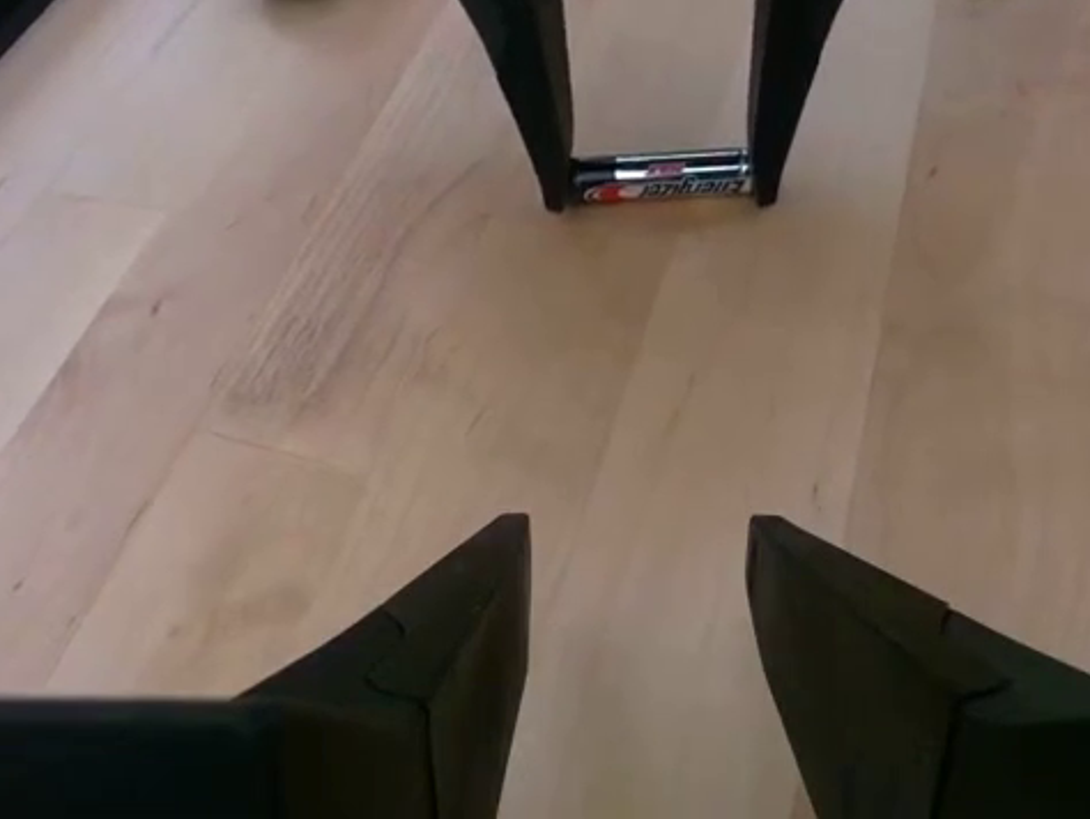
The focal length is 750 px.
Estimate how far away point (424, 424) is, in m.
0.16
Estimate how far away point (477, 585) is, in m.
0.08
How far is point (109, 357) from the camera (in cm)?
18.2
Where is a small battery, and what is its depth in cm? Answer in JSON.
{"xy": [709, 173], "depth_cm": 17.3}
